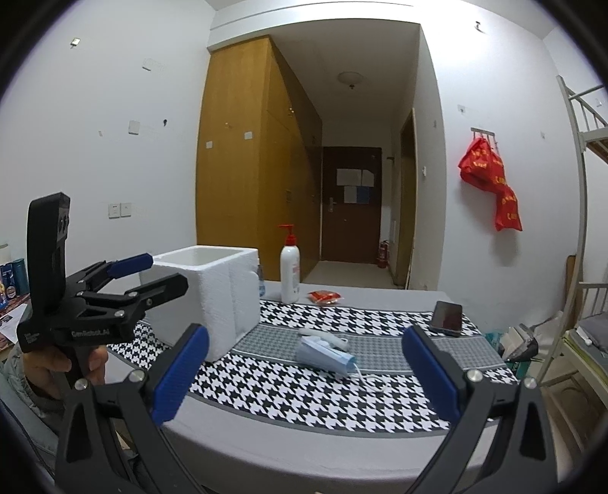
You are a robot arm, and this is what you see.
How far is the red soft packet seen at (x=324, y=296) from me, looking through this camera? 57.7 centimetres
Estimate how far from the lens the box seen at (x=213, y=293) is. 32.7 centimetres
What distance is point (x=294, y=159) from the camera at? 243.0 centimetres
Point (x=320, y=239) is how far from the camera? 417.3 centimetres
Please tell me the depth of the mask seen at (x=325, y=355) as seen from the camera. 31.1 centimetres
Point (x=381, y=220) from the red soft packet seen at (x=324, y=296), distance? 357.8 centimetres
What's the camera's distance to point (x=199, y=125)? 165.3 centimetres
